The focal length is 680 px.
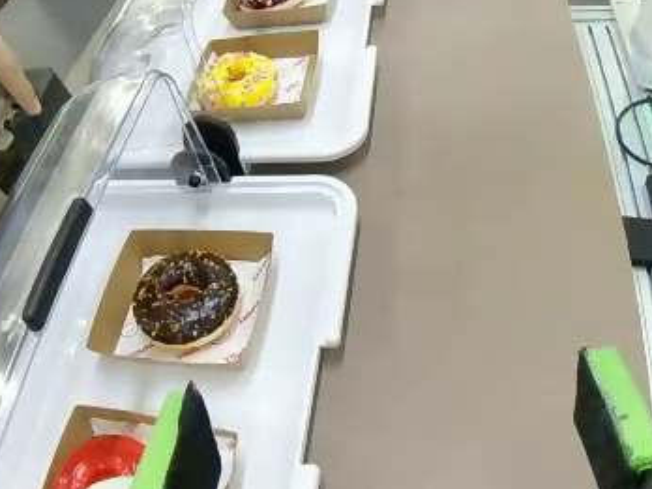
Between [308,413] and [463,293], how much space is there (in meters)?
0.18

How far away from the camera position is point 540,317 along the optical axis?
0.55 metres

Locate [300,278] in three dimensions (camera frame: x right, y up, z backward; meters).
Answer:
(-0.022, -0.029, -0.582)

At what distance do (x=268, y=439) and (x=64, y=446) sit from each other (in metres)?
0.15

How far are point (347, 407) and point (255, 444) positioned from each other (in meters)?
0.08

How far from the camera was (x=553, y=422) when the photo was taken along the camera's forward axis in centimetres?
49.3

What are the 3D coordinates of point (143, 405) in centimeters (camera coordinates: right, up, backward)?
(-13.9, -12.5, -50.1)

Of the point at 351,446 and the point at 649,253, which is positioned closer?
the point at 351,446

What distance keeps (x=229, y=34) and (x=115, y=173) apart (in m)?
0.28

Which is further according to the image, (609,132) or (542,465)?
(609,132)

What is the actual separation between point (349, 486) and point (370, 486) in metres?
0.01

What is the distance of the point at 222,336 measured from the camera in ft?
1.79

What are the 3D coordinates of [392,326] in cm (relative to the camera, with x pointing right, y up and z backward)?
(5.5, -6.9, -56.1)

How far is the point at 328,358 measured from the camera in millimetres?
540

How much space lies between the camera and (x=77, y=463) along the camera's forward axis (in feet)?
1.50

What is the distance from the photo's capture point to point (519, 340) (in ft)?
1.78

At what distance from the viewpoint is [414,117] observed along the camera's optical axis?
735 millimetres

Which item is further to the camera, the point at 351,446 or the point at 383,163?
the point at 383,163

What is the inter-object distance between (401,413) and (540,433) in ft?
0.35

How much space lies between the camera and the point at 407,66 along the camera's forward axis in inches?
31.25

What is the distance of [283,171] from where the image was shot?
2.246ft
